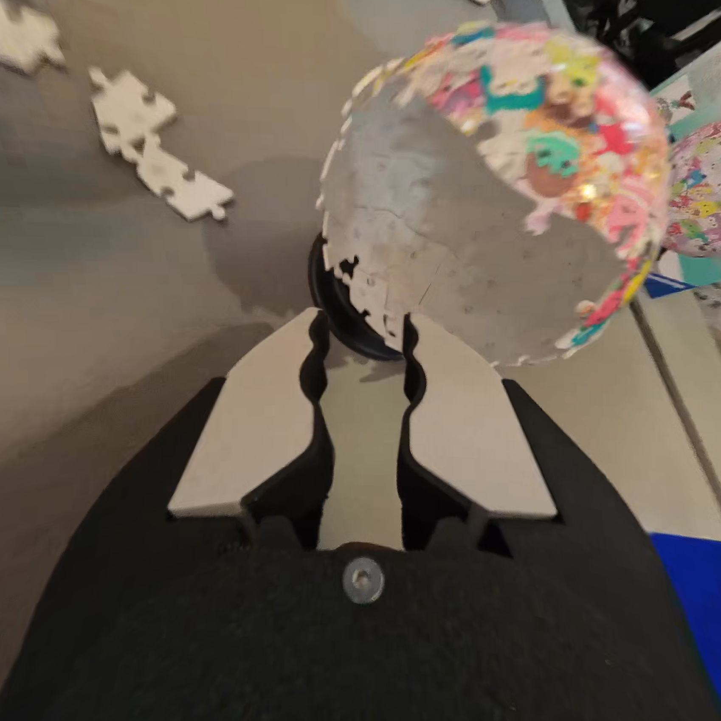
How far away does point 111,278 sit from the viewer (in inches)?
5.46

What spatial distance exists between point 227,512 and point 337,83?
25.5cm

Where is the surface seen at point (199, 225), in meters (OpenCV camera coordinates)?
(-0.075, -0.064, 0.158)

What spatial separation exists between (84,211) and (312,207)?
0.102 m

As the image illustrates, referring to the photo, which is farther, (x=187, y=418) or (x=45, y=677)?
(x=187, y=418)

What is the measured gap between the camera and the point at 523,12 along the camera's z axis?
35.0 centimetres

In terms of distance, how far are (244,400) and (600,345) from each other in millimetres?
331

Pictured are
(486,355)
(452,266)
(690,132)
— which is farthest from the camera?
(690,132)

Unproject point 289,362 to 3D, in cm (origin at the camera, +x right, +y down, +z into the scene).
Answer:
(-2.0, 0.0, 9.8)

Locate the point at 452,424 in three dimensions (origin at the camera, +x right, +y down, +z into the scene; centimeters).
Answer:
(2.1, 1.4, 7.9)

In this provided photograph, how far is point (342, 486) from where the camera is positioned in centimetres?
17.1

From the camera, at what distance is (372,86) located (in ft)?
0.341

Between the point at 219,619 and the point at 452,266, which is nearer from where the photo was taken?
the point at 219,619

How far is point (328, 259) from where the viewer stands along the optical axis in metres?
0.154

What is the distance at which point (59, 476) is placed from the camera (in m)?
0.123

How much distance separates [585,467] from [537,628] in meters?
0.036

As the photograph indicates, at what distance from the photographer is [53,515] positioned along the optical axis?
0.121 m

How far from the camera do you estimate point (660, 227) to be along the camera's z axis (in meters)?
0.093

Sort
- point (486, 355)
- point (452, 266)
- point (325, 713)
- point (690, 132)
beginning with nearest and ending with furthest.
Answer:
point (325, 713) → point (452, 266) → point (486, 355) → point (690, 132)

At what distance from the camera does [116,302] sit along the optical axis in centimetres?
13.9

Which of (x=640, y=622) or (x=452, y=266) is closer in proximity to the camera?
(x=640, y=622)

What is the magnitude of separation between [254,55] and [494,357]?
0.213 m

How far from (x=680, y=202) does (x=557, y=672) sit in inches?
17.26
